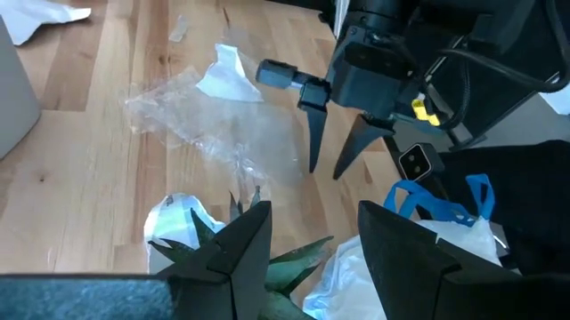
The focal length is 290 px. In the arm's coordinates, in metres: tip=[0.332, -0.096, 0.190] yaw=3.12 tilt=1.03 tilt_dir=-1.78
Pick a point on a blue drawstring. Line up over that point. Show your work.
Blue drawstring: pixel (436, 200)
Where the gripper would land: (235, 309)
Gap right in the image: about 0.234 m
Gap up in the image: about 0.128 m
Image right, in the arm's axes = (cos(yaw), sin(yaw)) = (cos(3.12), sin(3.12)) = (-1.000, 0.022)
Image up, in the arm's axes = (-sin(yaw), cos(yaw)) = (-0.022, -1.000)
Move = gap right * image right + gap up * image up = 0.234 * (-1.000, 0.022) + 0.128 * (-0.022, -1.000) = (-0.237, -0.123) m
Target = tip + move = (0.332, -0.096) + (-0.237, -0.123) = (0.095, -0.219) m
Length of the move = sqrt((-0.237)^2 + (-0.123)^2) = 0.267 m
Lined up already (within 0.02 m)? 0.267 >= 0.02, so no
